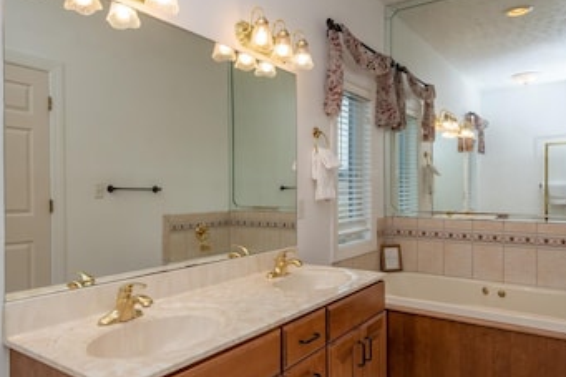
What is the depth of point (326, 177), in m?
2.678
